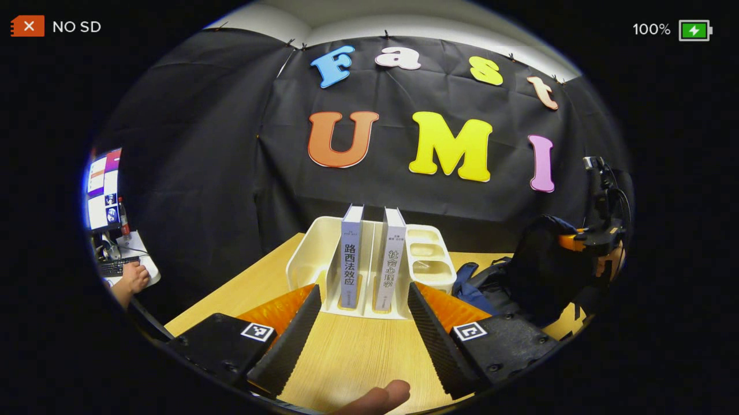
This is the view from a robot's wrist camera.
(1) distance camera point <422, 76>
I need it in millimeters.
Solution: 588 mm
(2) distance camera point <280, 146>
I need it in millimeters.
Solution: 733 mm
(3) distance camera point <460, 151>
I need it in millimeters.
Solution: 649 mm
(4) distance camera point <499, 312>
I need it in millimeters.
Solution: 310 mm
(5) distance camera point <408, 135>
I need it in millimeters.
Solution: 671 mm
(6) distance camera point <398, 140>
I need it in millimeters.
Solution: 681 mm
